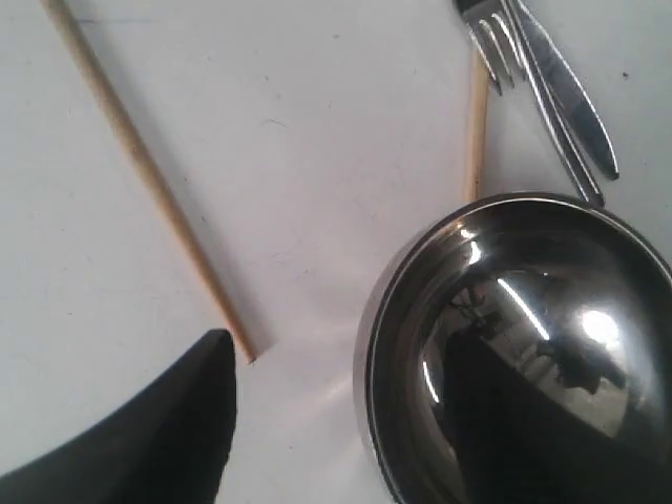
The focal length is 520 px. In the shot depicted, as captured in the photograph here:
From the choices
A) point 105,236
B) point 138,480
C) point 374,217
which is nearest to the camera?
point 138,480

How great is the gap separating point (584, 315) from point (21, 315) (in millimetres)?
196

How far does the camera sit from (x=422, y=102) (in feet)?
0.783

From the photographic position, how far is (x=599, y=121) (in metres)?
0.256

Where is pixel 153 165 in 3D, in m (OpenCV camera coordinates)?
(-0.072, -0.025, 0.207)

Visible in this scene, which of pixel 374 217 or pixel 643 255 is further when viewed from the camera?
pixel 374 217

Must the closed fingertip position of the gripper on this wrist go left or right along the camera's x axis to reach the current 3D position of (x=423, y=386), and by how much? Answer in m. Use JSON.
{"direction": "right", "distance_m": 0.028}

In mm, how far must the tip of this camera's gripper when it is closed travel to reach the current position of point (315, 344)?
87

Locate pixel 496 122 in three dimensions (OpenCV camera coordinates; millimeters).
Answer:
(76, -50, 244)

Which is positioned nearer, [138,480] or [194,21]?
[138,480]

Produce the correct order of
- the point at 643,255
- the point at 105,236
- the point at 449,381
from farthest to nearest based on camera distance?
the point at 105,236, the point at 643,255, the point at 449,381

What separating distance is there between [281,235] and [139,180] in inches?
2.36

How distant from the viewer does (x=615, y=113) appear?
26.0cm

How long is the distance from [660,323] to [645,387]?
21 millimetres

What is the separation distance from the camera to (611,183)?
250 millimetres

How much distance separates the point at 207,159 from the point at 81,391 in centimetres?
9.8

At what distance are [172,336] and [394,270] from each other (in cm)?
9.1

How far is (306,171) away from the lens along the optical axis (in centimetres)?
21.9

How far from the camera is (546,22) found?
262mm

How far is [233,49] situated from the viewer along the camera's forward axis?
224 millimetres

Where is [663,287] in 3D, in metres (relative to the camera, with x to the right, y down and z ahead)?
(0.106, 0.019, 0.168)

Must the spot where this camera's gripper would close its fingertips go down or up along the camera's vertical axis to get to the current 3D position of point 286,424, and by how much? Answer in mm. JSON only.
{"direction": "down", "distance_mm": 42}

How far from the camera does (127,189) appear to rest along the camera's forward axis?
7.99 inches

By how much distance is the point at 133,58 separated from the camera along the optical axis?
214 mm

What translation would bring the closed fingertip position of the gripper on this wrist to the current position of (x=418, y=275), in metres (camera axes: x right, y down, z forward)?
(0.025, -0.017, 0.045)

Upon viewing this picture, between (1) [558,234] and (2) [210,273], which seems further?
(2) [210,273]

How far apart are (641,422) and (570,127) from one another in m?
0.140
